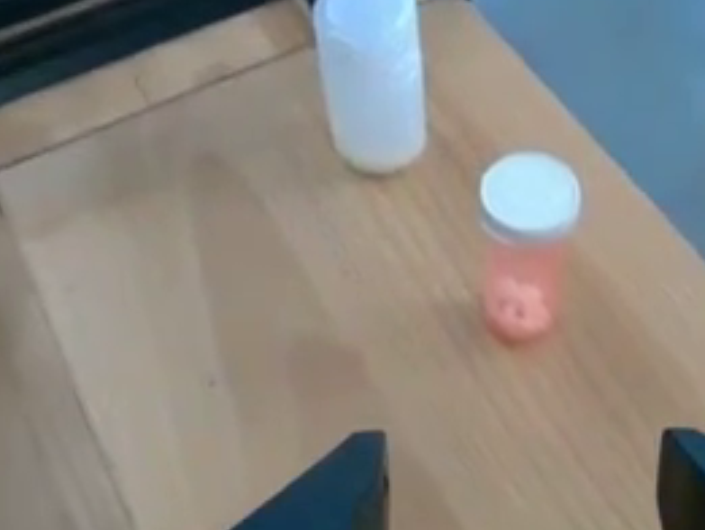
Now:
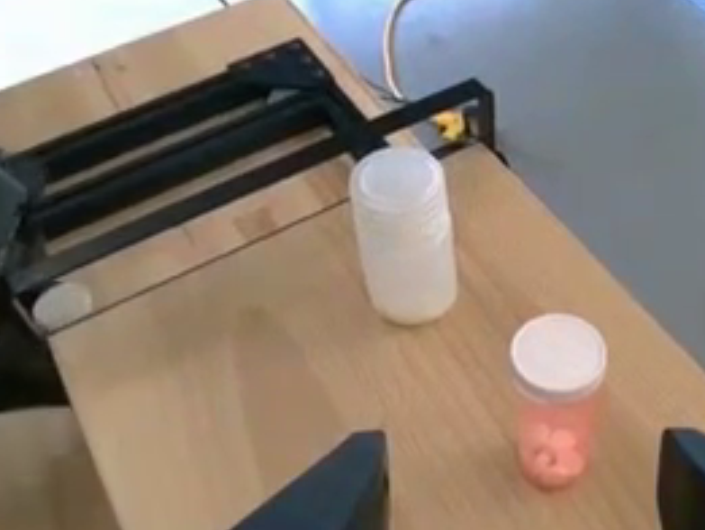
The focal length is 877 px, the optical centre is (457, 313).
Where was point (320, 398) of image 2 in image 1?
[280, 249]
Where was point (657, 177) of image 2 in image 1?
[634, 68]
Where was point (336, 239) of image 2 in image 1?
[298, 85]
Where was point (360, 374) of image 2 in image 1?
[321, 223]
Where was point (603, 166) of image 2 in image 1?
[579, 54]
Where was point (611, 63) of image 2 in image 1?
out of view
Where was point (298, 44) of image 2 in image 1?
out of view
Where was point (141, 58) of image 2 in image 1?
out of view
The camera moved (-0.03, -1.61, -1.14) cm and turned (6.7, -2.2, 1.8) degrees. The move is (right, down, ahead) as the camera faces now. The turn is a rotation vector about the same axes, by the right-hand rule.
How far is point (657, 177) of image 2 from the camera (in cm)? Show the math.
In image 1: (634, 68)
Lens distortion: small
Without the rotation = (634, 68) rotated by (-6.7, 2.2, -1.8) degrees = (658, 168)
Parallax in y = 168 − 177 = -9 px, too small to triangulate
Depth ≈ 177.7 cm
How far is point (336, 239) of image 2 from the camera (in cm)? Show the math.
In image 1: (298, 85)
Lens distortion: small
Without the rotation = (298, 85) rotated by (-6.7, 2.2, -1.8) degrees = (330, 197)
Parallax in y = 197 − 239 = -42 px
Pixels from centre = 197 − 313 = -116 px
Depth = (focal length × move down − pixels from centre × move ahead) ÷ parallax = (877 × (-1.61) − (-116) × (-1.14)) ÷ (-42) = (-1411.97 − 132.24) ÷ (-42) = -1544.21 ÷ (-42) = 36.8 cm
